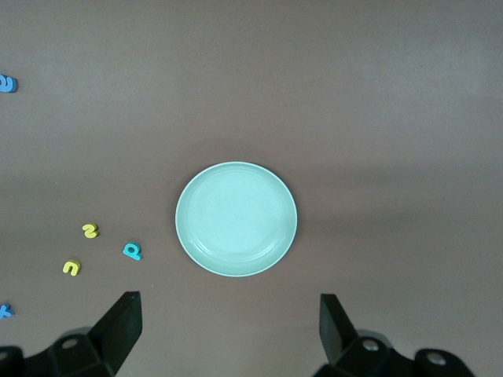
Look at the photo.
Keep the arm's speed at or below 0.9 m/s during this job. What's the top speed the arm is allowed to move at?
0.9 m/s
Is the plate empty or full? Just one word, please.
Empty
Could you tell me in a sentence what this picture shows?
A pale green plate sits on a plain grey-brown surface with small blue and yellow letter-shaped pieces to its left and two black gripper fingers at the bottom edge.
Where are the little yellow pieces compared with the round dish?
The yellow pieces are to the left of the round dish.
